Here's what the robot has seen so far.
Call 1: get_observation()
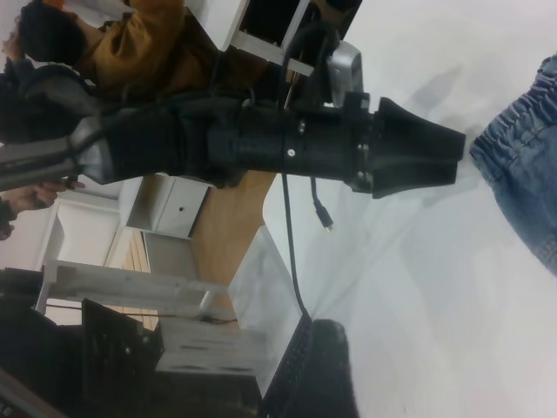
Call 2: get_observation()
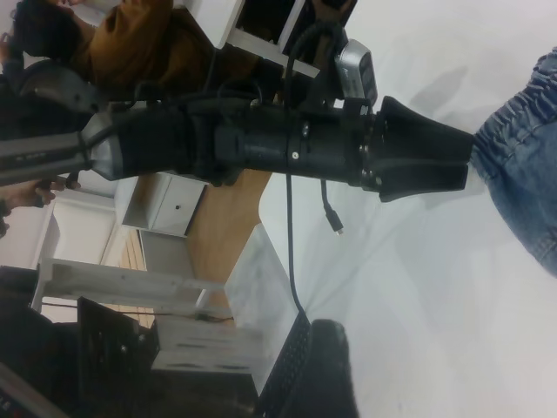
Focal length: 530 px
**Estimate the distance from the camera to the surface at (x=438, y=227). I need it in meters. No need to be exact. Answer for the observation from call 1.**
About 0.51 m

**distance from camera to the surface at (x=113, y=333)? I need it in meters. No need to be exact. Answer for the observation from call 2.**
About 1.20 m

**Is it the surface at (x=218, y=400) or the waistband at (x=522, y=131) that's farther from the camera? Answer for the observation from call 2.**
The surface at (x=218, y=400)

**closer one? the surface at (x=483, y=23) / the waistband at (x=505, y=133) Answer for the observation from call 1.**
The waistband at (x=505, y=133)

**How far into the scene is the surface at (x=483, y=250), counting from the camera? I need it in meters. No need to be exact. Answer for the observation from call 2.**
About 0.46 m

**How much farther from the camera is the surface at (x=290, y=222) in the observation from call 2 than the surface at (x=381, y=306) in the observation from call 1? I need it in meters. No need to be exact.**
0.17 m

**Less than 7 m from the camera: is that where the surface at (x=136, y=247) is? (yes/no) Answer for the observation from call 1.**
Yes

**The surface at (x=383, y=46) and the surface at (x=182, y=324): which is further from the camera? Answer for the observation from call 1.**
The surface at (x=182, y=324)

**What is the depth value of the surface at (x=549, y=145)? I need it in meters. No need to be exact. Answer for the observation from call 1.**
About 0.38 m

